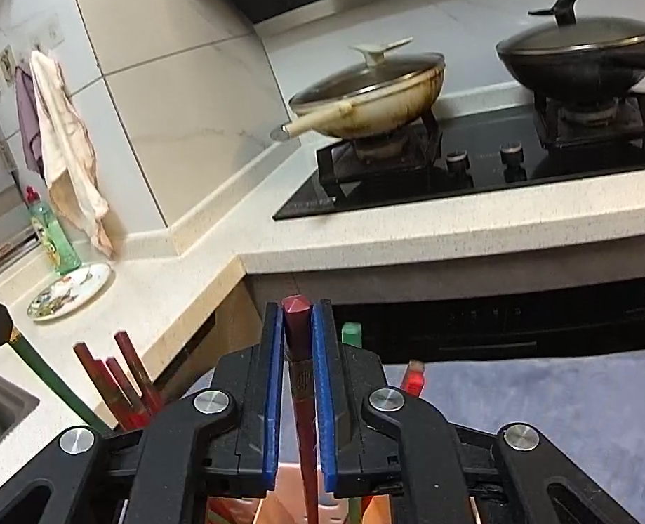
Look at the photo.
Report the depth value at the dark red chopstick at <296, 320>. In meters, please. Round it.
Around 0.11m.

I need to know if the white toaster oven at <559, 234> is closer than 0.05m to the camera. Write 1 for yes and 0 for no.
Not in frame.

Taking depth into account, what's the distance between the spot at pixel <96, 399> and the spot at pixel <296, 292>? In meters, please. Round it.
Around 0.37m.

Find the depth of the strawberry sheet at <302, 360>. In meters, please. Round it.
Strawberry sheet not found.

